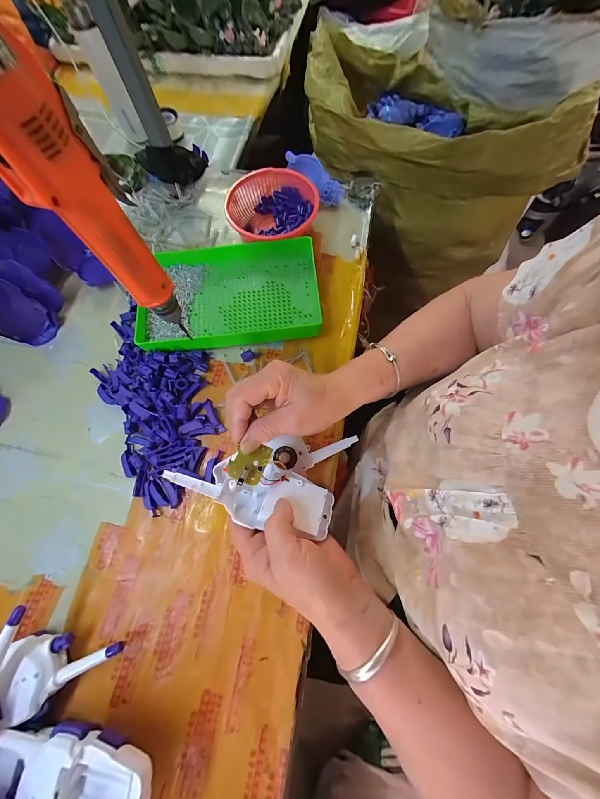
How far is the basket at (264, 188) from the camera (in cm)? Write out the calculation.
Edge pixels: (224, 204), (319, 204)
Physical size ≈ 14.5 cm
Size in pixels = 319 - 224 = 95 px
Focal length ≈ 290 px
Distance from the camera = focal length · physical size / size in pixels = 290 · 14.5 / 95 = 44.3 cm
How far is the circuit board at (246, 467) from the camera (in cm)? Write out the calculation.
Edge pixels: (261, 445), (242, 484)
Physical size ≈ 4.1 cm
Size in pixels = √((261 - 242)² + (484 - 445)²) = 43 px
Distance from the camera = focal length · physical size / size in pixels = 290 · 4.1 / 43 = 27.7 cm
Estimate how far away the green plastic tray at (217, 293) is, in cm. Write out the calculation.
Edge pixels: (137, 307), (318, 287)
Physical size ≈ 25.6 cm
Size in pixels = √((318 - 137)² + (307 - 287)²) = 182 px
Distance from the camera = focal length · physical size / size in pixels = 290 · 25.6 / 182 = 40.8 cm
